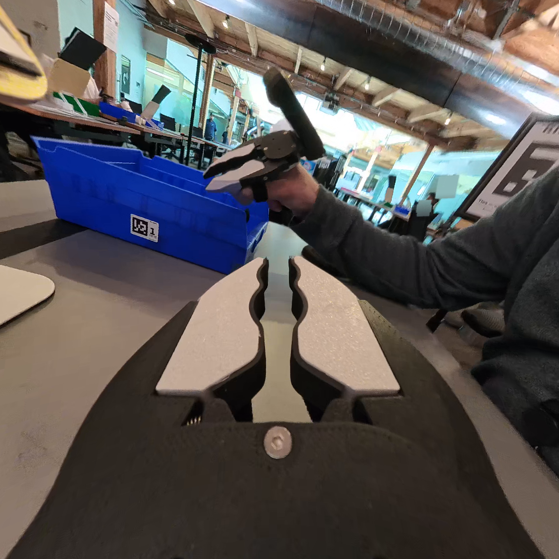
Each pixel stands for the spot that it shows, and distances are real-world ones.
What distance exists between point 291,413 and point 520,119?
5.591 metres

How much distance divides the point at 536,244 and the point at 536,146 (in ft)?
1.821

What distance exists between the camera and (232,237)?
32.2 centimetres

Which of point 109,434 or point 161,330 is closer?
point 109,434

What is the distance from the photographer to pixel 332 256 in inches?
16.98

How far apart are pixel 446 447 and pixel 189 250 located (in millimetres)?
344

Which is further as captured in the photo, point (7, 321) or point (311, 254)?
point (311, 254)

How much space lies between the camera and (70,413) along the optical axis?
5.73 inches

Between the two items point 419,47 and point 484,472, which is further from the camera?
point 419,47

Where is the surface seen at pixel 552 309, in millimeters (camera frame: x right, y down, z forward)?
(303, 33, 260)

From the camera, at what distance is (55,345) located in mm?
179

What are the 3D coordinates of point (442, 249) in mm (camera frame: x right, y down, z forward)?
(285, -53, 409)

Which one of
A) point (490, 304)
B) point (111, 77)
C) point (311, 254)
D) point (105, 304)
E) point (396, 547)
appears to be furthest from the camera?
point (111, 77)

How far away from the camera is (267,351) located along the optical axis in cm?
24.4

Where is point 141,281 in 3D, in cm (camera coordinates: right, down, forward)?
(-16.3, 0.3, 27.8)

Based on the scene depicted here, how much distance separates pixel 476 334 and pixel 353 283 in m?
2.448

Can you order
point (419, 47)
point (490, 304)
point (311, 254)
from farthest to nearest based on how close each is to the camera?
point (419, 47)
point (490, 304)
point (311, 254)

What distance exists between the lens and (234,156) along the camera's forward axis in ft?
1.169

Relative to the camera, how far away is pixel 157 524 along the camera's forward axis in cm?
4.1

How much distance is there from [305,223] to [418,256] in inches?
8.25

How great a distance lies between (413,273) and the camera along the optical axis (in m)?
0.417

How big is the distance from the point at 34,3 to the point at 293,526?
22.103 feet

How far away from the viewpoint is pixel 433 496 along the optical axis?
1.70 inches
